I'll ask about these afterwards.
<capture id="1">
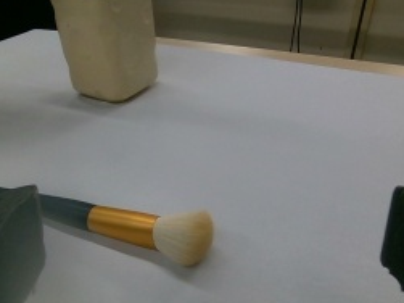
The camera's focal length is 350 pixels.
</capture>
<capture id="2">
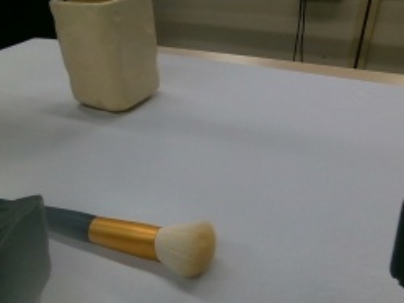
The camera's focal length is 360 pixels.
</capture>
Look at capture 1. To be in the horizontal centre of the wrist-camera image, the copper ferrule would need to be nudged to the right.
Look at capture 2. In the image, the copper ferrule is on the left.
